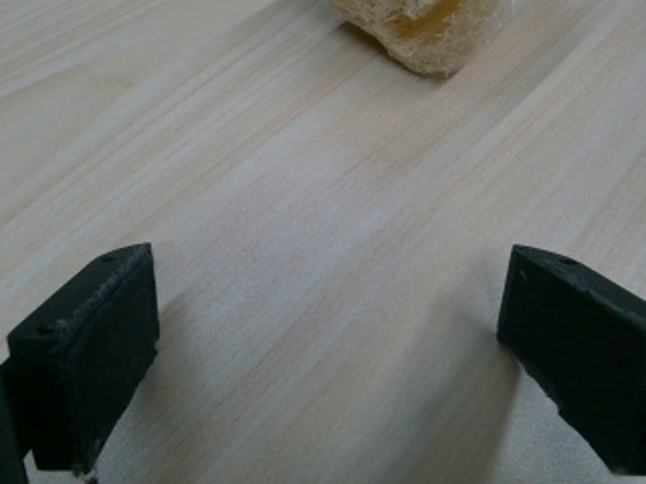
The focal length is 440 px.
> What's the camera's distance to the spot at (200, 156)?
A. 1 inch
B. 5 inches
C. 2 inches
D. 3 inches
B
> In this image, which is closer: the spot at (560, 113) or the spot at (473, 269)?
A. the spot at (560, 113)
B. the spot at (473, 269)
B
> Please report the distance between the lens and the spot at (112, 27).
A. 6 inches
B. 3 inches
A
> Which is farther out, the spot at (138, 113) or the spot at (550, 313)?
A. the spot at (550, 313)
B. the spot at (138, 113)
B
